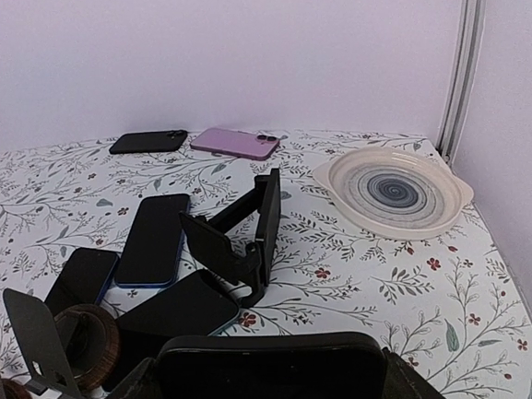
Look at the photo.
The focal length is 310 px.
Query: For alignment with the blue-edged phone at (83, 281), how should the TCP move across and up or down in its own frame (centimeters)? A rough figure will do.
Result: Left 20 cm, then down 11 cm
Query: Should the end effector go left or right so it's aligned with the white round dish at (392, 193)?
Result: Right
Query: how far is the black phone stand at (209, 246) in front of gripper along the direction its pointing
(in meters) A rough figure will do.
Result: 0.19 m
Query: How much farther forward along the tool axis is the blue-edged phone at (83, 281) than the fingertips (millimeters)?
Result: 177 mm
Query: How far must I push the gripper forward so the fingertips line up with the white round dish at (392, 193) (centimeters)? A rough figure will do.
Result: 30 cm
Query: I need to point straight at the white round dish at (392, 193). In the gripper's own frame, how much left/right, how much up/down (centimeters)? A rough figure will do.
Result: Right 16 cm, then down 5 cm
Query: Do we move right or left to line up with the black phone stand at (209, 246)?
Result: Left
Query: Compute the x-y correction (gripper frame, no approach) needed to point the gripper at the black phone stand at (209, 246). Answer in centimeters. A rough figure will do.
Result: Left 5 cm, then down 6 cm
